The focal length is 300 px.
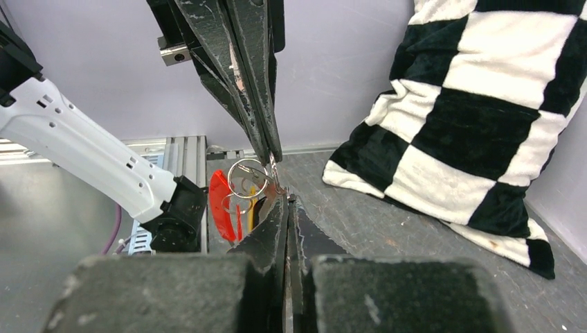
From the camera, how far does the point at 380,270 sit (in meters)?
0.033

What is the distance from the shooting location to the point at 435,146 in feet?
1.793

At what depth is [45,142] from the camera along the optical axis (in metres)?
0.308

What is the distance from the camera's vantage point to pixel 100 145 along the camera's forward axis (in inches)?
13.49

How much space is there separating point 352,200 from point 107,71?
0.554m

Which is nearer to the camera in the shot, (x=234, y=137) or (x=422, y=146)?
(x=422, y=146)

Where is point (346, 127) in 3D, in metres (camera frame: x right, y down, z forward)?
(0.147, -0.106, 0.807)

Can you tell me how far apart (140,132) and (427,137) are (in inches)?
24.35

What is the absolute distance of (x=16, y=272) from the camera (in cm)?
45.3

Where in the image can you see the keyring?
(249, 179)

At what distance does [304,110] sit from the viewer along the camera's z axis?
74.1 cm

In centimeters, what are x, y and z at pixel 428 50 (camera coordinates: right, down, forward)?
(25.2, -21.6, 54.8)

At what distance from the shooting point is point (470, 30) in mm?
494

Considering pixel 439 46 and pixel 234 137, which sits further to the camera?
pixel 234 137

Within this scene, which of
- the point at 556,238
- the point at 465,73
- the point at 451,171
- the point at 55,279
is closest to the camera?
the point at 55,279

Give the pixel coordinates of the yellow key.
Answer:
[250,208]

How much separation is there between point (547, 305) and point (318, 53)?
62.6cm

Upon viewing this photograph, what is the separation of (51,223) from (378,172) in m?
0.621

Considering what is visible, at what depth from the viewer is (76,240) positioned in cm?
50.0
